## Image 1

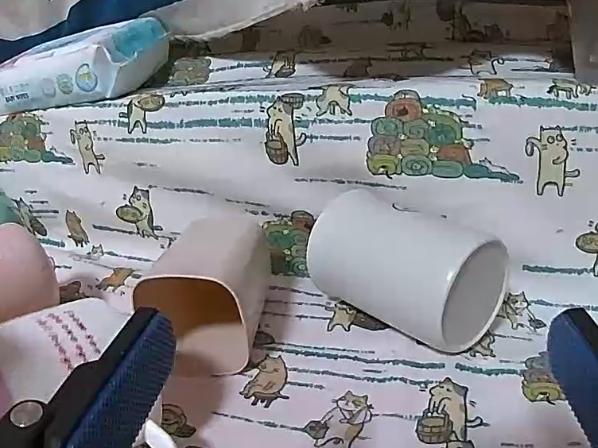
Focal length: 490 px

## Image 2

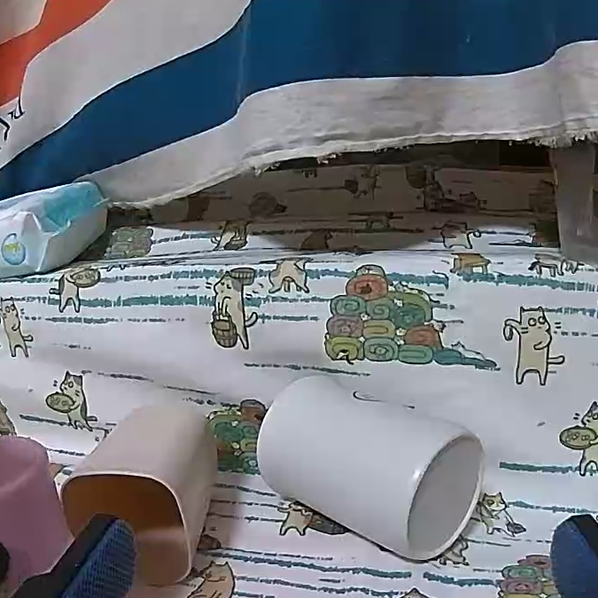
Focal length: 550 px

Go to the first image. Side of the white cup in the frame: right.
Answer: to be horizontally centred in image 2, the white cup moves left.
